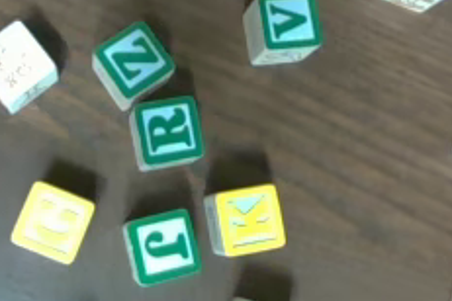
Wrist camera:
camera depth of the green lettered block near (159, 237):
0.294 meters
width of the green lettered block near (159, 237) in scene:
0.031 meters
